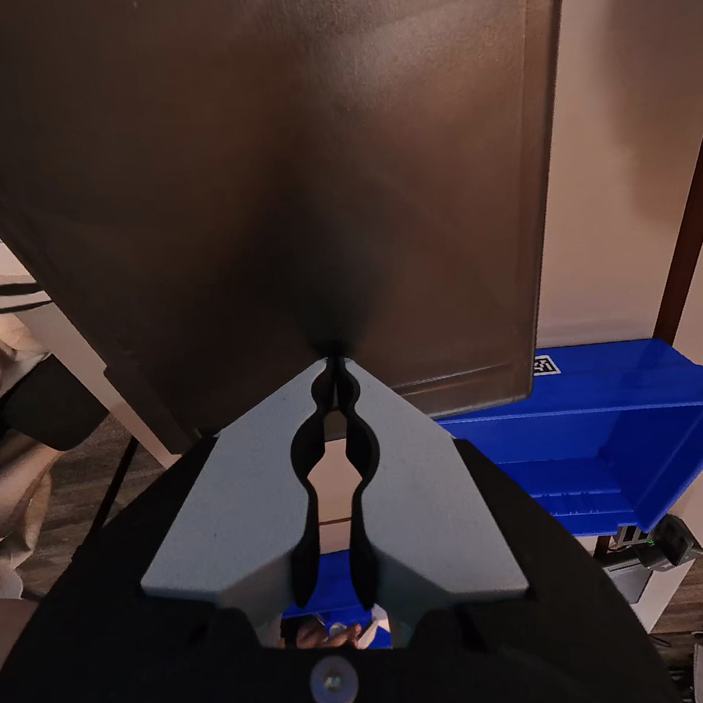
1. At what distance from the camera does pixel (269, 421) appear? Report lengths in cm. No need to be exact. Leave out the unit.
10
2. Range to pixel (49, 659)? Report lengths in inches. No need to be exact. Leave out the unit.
2
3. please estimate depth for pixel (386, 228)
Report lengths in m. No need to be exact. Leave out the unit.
0.13
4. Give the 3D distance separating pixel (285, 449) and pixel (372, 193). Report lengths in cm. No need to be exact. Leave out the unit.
8
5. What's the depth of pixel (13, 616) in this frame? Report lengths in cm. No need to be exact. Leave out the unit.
28
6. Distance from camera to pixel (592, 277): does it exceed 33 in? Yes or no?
no
